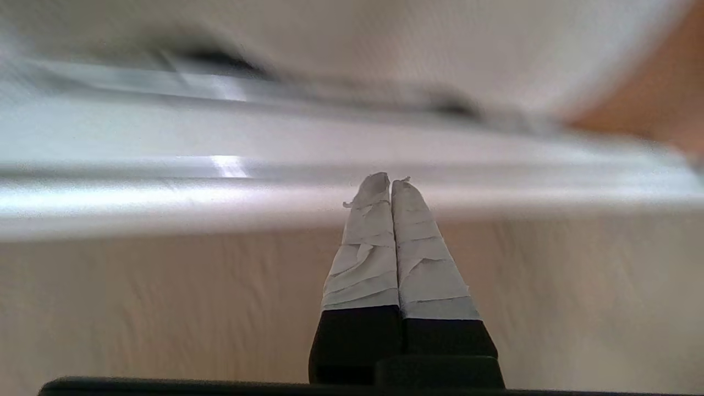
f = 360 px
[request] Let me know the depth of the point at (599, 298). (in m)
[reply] That's 0.561 metres.
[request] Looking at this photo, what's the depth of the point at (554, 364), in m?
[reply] About 0.556 metres.
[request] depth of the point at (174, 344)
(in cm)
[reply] The point at (174, 344) sits about 28.0 centimetres away.
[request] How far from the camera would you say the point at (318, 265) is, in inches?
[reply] About 12.6 inches from the camera.
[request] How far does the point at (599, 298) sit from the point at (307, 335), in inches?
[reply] 19.3 inches or so.
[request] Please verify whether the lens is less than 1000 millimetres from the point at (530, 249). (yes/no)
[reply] yes
